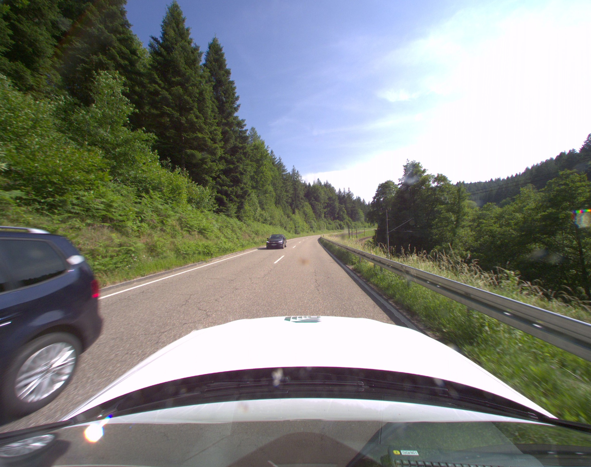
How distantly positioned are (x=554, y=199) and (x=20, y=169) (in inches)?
1698

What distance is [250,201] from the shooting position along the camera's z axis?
118 ft

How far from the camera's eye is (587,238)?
23599 mm

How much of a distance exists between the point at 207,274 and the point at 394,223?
61290mm

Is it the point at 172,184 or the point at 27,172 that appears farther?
the point at 172,184

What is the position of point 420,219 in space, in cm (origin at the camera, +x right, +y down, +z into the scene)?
(2852, -307, 5212)

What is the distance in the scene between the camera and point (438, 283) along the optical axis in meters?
3.96

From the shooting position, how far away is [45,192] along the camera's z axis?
22.9 feet

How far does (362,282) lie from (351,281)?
38 cm

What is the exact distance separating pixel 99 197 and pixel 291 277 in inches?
316

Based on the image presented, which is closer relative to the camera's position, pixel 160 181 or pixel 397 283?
pixel 397 283

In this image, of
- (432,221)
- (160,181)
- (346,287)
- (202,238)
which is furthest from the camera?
(432,221)

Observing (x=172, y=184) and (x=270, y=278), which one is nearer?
(x=270, y=278)

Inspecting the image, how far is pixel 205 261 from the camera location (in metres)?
12.1

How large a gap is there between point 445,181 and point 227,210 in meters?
52.3

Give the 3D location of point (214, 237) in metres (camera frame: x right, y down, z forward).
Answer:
(-6.35, 0.42, 16.46)

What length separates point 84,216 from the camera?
8242mm

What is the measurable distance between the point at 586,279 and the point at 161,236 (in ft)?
142

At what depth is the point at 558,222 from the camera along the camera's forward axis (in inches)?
1000

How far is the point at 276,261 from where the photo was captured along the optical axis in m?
12.2

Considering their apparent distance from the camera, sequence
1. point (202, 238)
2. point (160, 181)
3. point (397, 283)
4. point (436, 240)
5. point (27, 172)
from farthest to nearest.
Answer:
point (436, 240) > point (202, 238) > point (160, 181) > point (27, 172) > point (397, 283)

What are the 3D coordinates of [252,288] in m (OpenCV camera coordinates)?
(-1.34, 1.58, 6.26)

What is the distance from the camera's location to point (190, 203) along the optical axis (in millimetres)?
19822
